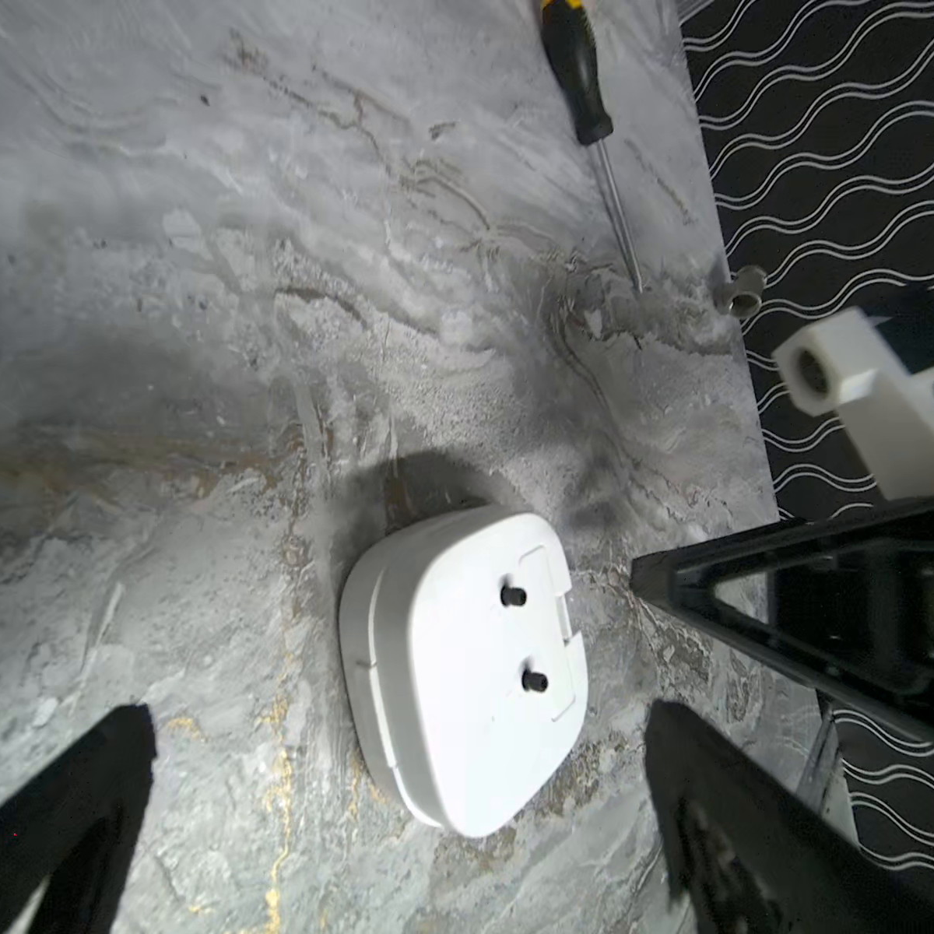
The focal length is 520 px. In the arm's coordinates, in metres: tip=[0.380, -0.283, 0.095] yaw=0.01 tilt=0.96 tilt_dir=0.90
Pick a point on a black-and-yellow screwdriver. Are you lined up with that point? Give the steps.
Black-and-yellow screwdriver: pixel (563, 53)
Where the gripper would land, going straight down: (223, 674)
Gap right in the image ~ 0.183 m
Gap up in the image ~ 0.317 m
Image right, in the arm's axes = (cos(yaw), sin(yaw)) = (cos(0.01), sin(0.01)) = (1.000, 0.010)
Image up, in the arm's axes = (-sin(yaw), cos(yaw)) = (-0.010, 1.000)
Move = gap right * image right + gap up * image up = 0.183 * (1.000, 0.010) + 0.317 * (-0.010, 1.000) = (0.180, 0.319) m
Goal = tip + move = (0.380, -0.283) + (0.180, 0.319) = (0.560, 0.036) m
Length of the move = sqrt(0.180**2 + 0.319**2) = 0.366 m
Lined up (within 0.02 m)? 0.366 >= 0.02, so no
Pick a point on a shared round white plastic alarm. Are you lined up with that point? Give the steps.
Shared round white plastic alarm: pixel (465, 659)
Where the gripper would land, going straight down: (223, 674)
Gap right in the image ~ 0.063 m
Gap up in the image ~ 0.000 m
Image right, in the arm's axes = (cos(yaw), sin(yaw)) = (cos(0.01), sin(0.01)) = (1.000, 0.010)
Image up, in the arm's axes = (-sin(yaw), cos(yaw)) = (-0.010, 1.000)
Move = gap right * image right + gap up * image up = 0.063 * (1.000, 0.010) + 0.000 * (-0.010, 1.000) = (0.063, 0.001) m
Goal = tip + move = (0.380, -0.283) + (0.063, 0.001) = (0.443, -0.282) m
Length of the move = sqrt(0.063**2 + 0.001**2) = 0.063 m
Lined up (within 0.02 m)? 0.063 >= 0.02, so no
